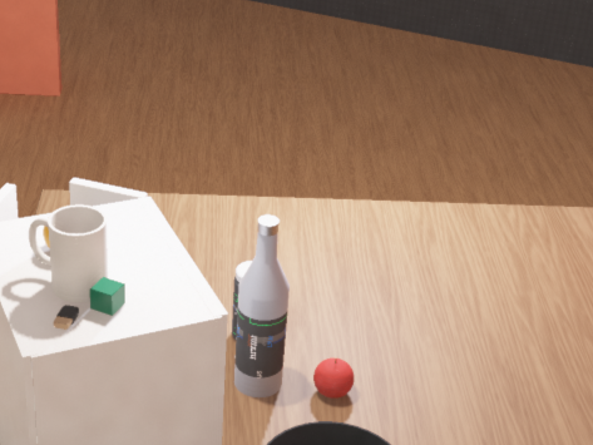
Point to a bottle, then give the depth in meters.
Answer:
(262,317), 1.649 meters

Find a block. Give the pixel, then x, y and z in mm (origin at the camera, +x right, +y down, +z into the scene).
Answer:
(107, 296), at (-223, 87, 1309)

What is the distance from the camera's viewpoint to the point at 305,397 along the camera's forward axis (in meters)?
1.738

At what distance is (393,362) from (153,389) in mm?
584

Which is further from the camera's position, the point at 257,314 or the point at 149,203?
the point at 257,314

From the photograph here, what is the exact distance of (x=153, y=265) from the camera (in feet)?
4.659

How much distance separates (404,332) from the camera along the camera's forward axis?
1.900 metres

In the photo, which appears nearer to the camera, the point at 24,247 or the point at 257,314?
the point at 24,247

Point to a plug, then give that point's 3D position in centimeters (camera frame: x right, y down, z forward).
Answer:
(65,317), at (-27.0, 11.1, 129.8)

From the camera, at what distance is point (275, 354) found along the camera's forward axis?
1695 mm

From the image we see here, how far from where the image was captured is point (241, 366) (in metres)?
1.713

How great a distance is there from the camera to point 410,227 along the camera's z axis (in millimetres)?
2196

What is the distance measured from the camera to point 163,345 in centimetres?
132.0

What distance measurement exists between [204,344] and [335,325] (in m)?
0.587

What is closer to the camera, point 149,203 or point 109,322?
point 109,322

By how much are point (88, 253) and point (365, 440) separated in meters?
0.478

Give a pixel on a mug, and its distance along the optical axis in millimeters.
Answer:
(74,252), 1303 millimeters

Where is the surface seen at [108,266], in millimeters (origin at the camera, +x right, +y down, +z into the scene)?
(-239, 56, 1411)

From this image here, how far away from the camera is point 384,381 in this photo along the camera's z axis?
5.857 ft

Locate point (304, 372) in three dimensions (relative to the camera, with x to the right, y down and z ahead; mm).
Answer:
(12, 242, 1790)

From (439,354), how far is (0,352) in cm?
76.1
